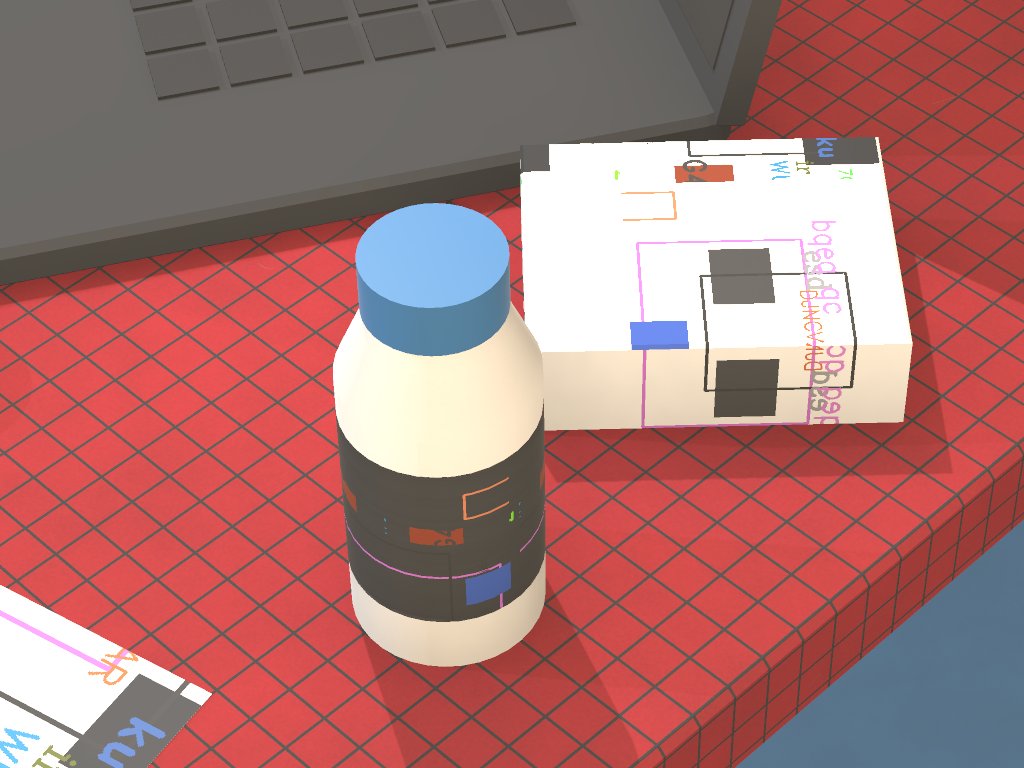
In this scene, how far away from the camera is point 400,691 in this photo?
0.603 m

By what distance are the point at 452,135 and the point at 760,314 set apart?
11.0 centimetres

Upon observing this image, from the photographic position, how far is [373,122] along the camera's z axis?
0.716m

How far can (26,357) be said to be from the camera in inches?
26.61

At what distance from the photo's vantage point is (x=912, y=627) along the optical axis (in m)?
1.715

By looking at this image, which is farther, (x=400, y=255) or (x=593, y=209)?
(x=593, y=209)

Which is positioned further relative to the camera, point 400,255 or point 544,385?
point 544,385

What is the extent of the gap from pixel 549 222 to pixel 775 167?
0.188 ft

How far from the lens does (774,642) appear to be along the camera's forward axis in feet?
2.004

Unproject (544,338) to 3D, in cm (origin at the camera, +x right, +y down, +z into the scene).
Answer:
(0.7, -1.0, 63.9)

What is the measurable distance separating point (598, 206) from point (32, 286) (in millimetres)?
141

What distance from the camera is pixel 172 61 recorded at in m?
0.733

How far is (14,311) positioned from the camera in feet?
2.255

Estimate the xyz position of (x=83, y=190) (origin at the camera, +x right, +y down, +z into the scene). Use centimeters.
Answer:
(-10.6, -4.8, 70.0)

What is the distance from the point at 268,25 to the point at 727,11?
0.124 metres

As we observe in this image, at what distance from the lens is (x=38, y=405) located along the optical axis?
26.17 inches

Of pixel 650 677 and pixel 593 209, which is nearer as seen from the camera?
pixel 650 677
